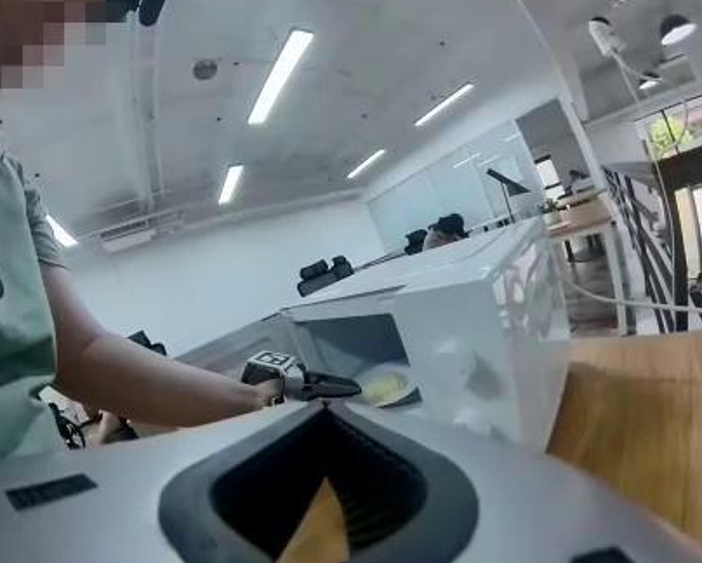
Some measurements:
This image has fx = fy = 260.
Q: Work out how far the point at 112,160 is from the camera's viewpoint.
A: Roughly 251 cm
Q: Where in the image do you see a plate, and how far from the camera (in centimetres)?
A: 384,390, 48 cm
